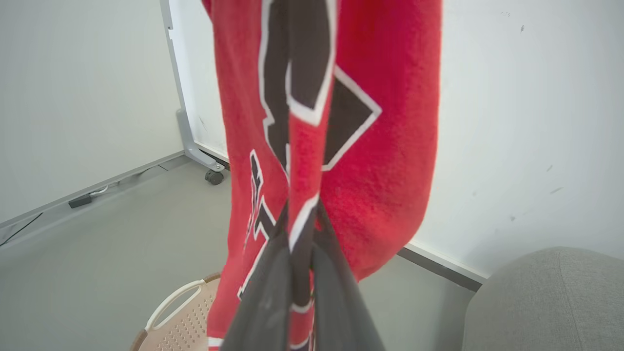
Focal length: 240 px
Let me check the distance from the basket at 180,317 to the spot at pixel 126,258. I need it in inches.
13.7 in
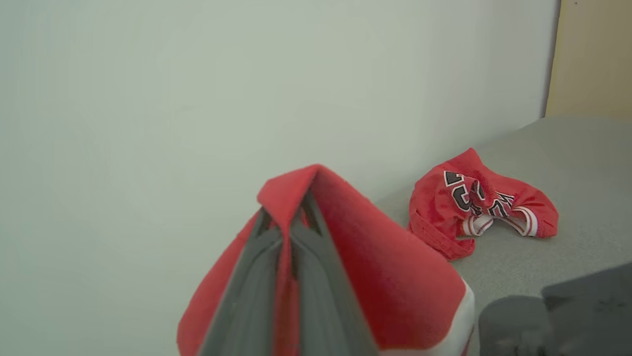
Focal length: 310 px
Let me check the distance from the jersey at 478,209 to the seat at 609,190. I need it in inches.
12.8 in
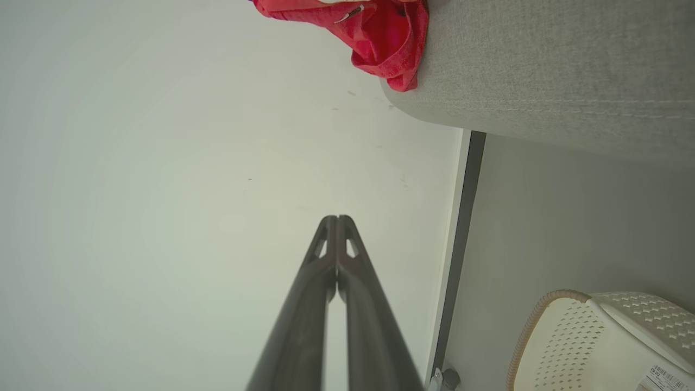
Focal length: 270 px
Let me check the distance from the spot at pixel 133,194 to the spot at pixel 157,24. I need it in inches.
14.5 in
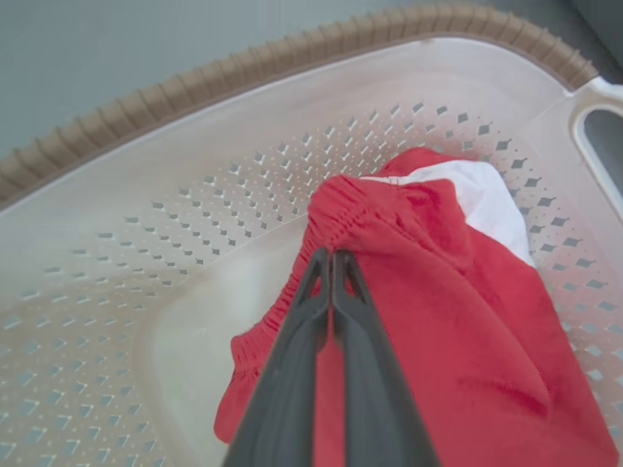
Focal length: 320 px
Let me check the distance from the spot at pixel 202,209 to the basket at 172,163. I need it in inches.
1.6 in
